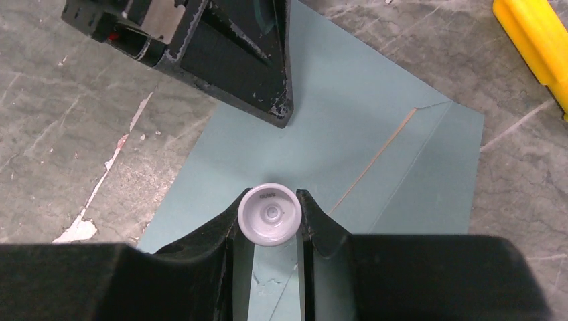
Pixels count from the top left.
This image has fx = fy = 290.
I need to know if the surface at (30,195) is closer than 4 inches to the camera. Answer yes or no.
No.
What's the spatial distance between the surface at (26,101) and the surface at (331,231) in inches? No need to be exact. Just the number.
7
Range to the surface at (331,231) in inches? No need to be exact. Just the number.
3
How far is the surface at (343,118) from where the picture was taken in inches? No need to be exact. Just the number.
6
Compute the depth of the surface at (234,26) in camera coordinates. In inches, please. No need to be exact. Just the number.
4
